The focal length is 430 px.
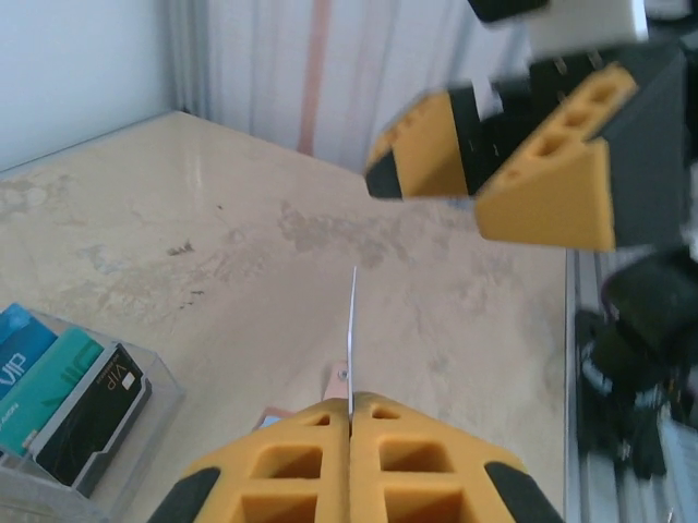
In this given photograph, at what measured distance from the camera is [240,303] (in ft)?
1.434

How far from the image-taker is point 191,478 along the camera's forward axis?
0.061 meters

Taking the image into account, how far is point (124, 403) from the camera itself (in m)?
0.308

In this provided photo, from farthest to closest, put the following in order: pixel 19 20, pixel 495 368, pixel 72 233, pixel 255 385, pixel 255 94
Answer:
1. pixel 255 94
2. pixel 19 20
3. pixel 72 233
4. pixel 495 368
5. pixel 255 385

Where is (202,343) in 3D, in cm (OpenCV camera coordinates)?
(-13.1, 7.8, 39.1)

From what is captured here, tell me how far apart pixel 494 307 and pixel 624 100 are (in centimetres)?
40.1

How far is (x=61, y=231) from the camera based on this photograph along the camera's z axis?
18.78 inches

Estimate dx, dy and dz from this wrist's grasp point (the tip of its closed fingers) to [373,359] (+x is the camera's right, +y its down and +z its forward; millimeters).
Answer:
(27, 62, 316)

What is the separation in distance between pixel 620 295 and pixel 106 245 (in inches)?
20.51

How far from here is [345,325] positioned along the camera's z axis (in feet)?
1.435

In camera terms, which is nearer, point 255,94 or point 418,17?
point 418,17

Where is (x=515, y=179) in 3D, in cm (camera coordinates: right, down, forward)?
(5.2, -2.4, 12.8)

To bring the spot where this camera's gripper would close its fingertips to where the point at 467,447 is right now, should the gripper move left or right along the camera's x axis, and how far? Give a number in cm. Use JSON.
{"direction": "right", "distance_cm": 1.9}

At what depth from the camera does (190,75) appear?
80.6 cm

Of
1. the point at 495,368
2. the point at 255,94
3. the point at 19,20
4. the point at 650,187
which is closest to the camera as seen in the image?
the point at 650,187

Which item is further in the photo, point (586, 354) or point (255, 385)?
point (586, 354)

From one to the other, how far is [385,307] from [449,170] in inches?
10.38

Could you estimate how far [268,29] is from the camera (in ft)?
2.335

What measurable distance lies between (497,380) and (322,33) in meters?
0.581

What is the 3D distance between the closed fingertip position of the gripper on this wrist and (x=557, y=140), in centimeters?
10.3

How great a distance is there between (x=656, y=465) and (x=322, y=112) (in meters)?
0.662

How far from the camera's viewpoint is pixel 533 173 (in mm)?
124

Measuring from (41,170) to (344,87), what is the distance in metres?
0.464

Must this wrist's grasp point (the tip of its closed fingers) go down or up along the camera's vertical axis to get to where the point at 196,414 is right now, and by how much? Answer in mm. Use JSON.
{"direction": "down", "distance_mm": 90}

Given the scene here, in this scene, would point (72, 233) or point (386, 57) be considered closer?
point (72, 233)

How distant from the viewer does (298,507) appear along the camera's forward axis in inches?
2.33

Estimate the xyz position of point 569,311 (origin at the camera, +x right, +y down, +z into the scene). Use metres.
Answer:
(0.274, 0.064, 0.515)
